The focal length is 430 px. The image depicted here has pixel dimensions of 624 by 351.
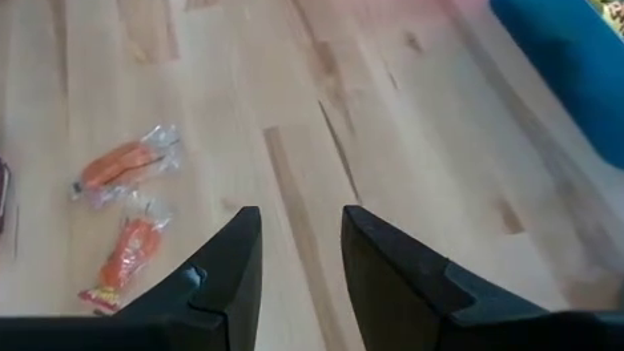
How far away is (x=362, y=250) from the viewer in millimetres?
95

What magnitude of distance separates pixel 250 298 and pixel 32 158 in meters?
0.270

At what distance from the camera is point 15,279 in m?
0.242

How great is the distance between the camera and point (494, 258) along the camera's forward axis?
0.258 meters

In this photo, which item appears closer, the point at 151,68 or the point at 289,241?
the point at 289,241

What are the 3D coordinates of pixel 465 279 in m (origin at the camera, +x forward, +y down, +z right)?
(0.073, 0.017, 0.024)

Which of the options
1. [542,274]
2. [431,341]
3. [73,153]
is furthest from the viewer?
[73,153]

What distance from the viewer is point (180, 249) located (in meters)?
0.254

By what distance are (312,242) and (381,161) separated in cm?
7.0

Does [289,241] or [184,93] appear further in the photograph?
[184,93]

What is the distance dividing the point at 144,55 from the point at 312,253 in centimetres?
19.8

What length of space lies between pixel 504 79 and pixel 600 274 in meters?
0.138

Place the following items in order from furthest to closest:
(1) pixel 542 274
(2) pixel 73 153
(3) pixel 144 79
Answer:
(3) pixel 144 79 > (2) pixel 73 153 > (1) pixel 542 274

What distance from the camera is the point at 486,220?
0.268m

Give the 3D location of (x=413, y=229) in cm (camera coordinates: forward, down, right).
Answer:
(26.4, 3.1, 5.9)

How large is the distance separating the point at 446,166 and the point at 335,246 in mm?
88

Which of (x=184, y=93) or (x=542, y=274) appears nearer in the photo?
(x=542, y=274)

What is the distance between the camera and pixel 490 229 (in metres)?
0.266

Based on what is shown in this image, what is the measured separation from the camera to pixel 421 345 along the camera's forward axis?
71mm

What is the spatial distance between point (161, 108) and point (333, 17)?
151 millimetres

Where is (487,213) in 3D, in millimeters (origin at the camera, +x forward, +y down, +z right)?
(270, 22, 103)

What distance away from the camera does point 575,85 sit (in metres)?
0.288

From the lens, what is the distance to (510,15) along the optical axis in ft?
1.068
